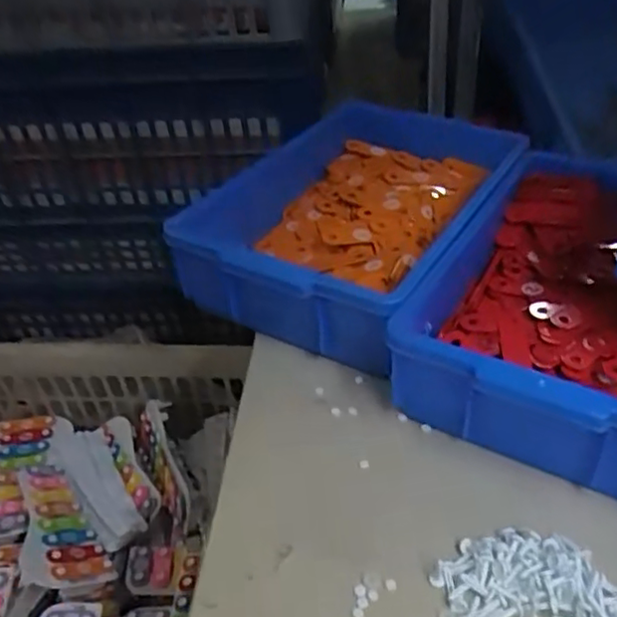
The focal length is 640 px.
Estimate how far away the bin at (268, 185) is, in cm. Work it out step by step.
Edge pixels: (181, 287), (527, 139)
Physical size ~ 40.7 cm
Apparent size = sqrt((527 - 181)**2 + (287 - 139)**2) = 376 px
Depth = focal length * physical size / apparent size = 640 * 40.7 / 376 = 69.3 cm
